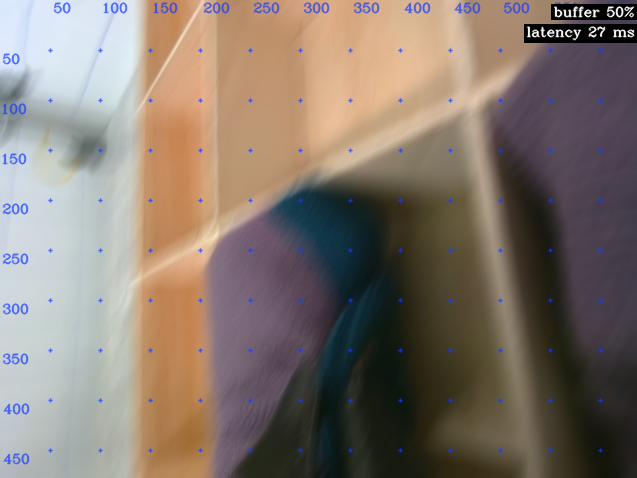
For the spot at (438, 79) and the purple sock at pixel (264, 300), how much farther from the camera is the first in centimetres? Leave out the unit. 2.8
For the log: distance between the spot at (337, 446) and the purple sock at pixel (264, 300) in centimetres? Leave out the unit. 4.1
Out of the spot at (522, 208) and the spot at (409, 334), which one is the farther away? spot at (409, 334)
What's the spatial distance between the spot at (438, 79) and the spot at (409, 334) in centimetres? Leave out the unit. 8.7
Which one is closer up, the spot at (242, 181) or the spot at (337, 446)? spot at (337, 446)
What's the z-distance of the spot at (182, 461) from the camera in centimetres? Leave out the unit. 21.5
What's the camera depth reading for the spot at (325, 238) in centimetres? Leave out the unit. 10.2
